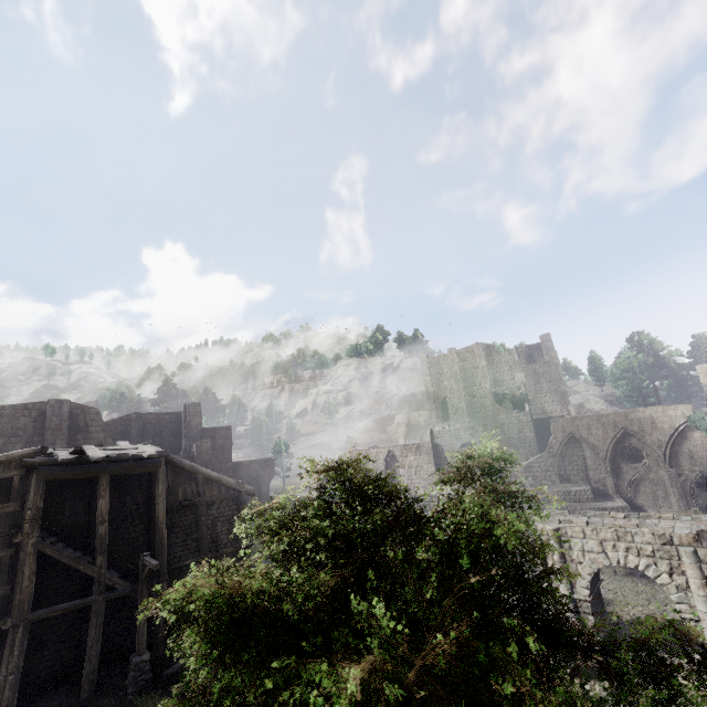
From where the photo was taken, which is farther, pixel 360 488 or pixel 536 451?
pixel 536 451

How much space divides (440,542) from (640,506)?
1376 inches

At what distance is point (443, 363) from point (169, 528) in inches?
1931

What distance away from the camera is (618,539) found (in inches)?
569

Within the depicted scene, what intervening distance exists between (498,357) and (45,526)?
5495cm

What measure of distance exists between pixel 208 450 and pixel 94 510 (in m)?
14.4

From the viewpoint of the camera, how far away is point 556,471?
33094mm

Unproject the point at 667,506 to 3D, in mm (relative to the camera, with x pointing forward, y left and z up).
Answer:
(28141, -25019, -12180)

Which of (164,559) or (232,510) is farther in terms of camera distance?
(232,510)

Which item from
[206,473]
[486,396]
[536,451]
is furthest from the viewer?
[486,396]

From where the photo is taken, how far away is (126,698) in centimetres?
1295

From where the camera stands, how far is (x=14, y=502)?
44.5 feet

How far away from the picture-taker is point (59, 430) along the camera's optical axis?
1026 inches

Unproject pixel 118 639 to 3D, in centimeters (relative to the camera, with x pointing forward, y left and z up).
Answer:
(1593, 1058, -1287)

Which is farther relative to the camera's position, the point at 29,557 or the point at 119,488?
the point at 119,488

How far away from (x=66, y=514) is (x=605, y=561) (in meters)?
23.4

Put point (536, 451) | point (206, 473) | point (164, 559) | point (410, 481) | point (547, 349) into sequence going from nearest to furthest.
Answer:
point (164, 559) < point (206, 473) < point (410, 481) < point (536, 451) < point (547, 349)

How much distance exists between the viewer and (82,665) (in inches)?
578

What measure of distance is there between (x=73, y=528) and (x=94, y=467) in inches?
133

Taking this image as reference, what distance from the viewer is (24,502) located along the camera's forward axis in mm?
13789

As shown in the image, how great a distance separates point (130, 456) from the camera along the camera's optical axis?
16.1 m

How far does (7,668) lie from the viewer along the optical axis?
12.1 m

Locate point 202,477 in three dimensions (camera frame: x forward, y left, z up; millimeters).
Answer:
(20203, 8618, -7103)
